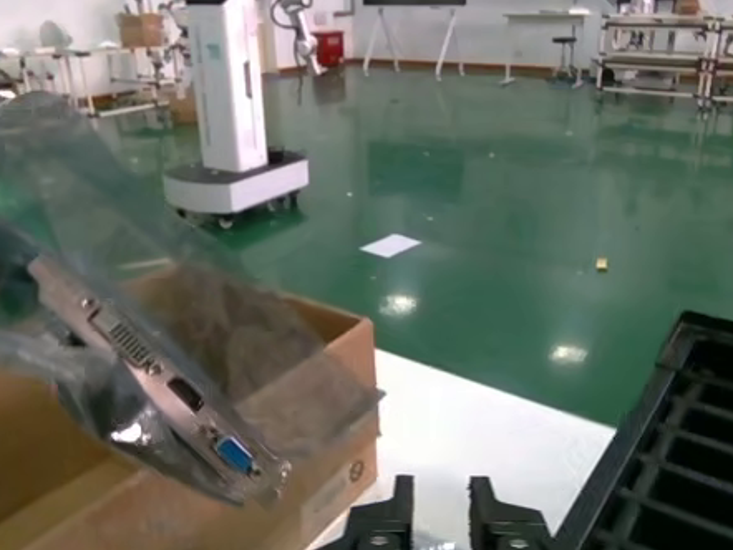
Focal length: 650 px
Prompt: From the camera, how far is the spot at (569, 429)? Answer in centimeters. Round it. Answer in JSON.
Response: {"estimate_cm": 64}

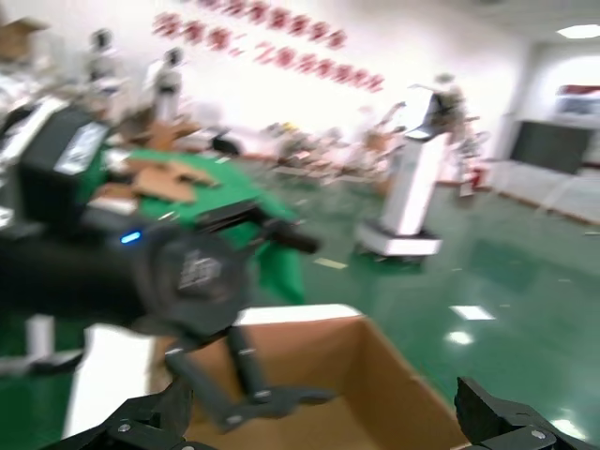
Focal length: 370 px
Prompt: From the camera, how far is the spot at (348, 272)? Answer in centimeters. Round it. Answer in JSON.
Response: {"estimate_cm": 274}

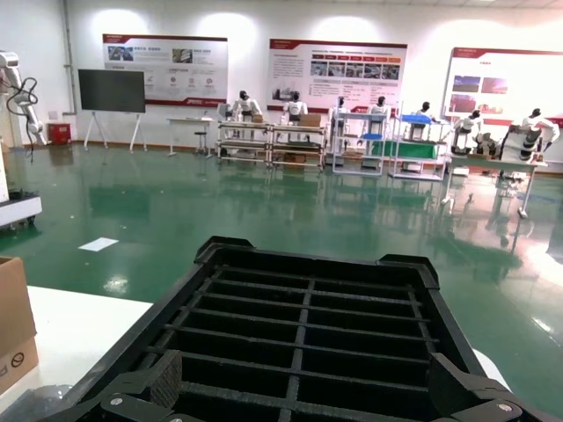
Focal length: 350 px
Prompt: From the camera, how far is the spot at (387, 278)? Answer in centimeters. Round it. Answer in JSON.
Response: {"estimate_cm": 50}

